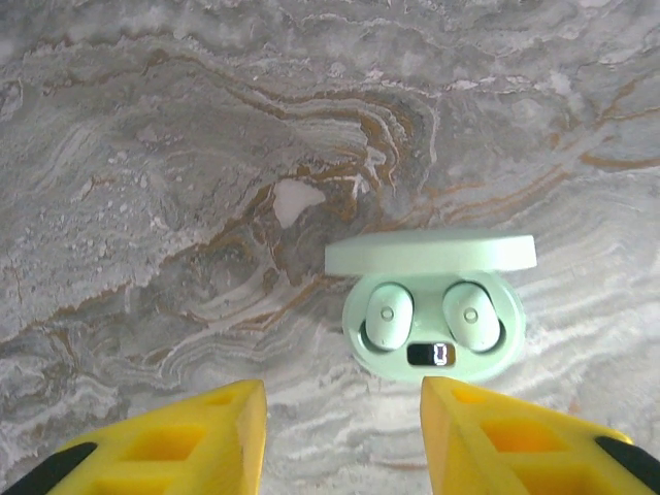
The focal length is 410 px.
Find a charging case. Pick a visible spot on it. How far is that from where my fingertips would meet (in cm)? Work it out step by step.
Where the fingertips would meet: pixel (340, 400), depth ≈ 9.3 cm
Charging case: pixel (433, 347), depth ≈ 13.3 cm
Forward = object depth − fingertip depth = 13.3 − 9.3 = 4.0 cm
Right of the fingertips ≈ 3.1 cm
Down from the fingertips ≈ -0.2 cm
Straight-line distance = √(forward² + right² + down²) = √(4.0² + 3.1² + (-0.2)²) = 5.1 cm
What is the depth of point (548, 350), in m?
0.142
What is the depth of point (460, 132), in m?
0.148
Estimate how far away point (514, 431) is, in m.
0.070
